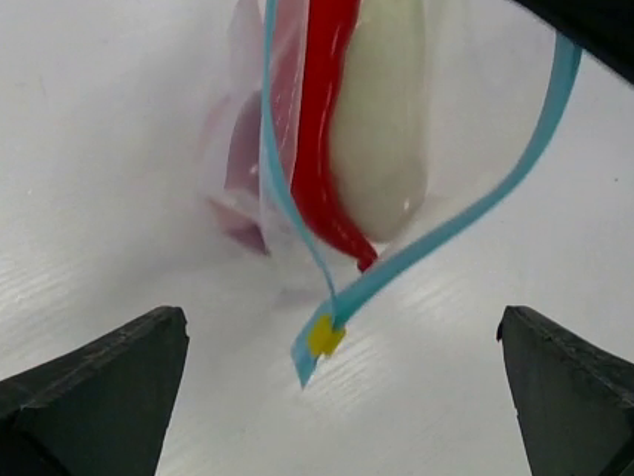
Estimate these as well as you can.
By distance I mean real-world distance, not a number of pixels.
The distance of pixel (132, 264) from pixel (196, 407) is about 8.3 centimetres.
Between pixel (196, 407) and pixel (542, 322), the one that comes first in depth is pixel (542, 322).
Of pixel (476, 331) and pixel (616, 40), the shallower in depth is pixel (616, 40).
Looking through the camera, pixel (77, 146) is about 30.9 centimetres away.
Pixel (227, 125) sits 33.6 centimetres from the camera.
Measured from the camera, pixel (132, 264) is 31.2 centimetres away.
